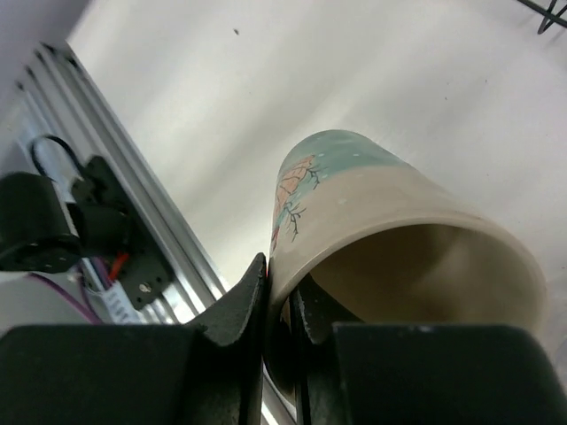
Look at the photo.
What distance separates the aluminium rail located at column 106, row 133 from the camera? Answer: 45.4 cm.
Looking at this photo, what's the depth of the spot at column 202, row 297? Answer: 37.7 cm.
Would you say the spot at column 403, row 243 lies more than 7.4 cm from where the camera is? Write 1 for yes and 0 for no. Answer: 1
Who's closer to the camera, the spot at column 281, row 70 or the mug located at column 390, row 212? Answer: The mug located at column 390, row 212.
What's the depth to the spot at column 294, row 258? Answer: 10.2 cm.
